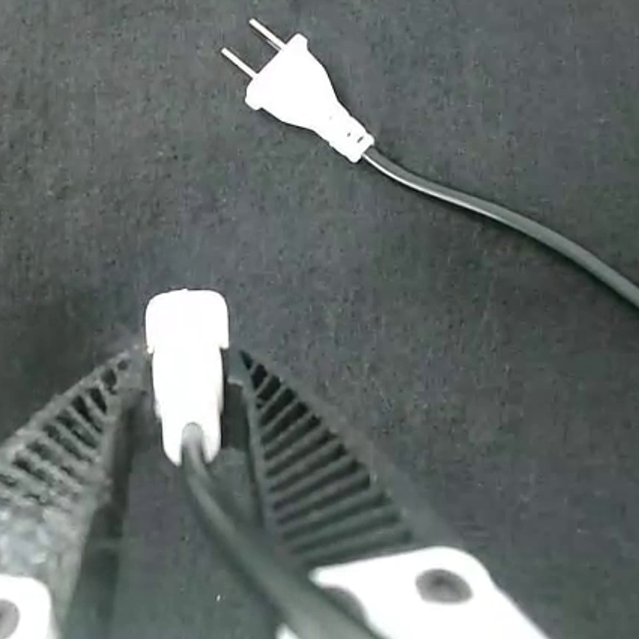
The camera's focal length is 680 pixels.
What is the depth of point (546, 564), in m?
0.181
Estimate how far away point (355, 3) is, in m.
0.211
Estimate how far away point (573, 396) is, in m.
0.184
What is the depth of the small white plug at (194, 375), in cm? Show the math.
Physical size: about 1.3 cm
Edge pixels: (152, 378), (223, 374)
Apparent size = sqrt((223 - 152)^2 + (378 - 374)^2) = 71 px
Depth = focal length * physical size / apparent size = 680 * 1.3 / 71 = 12.5 cm
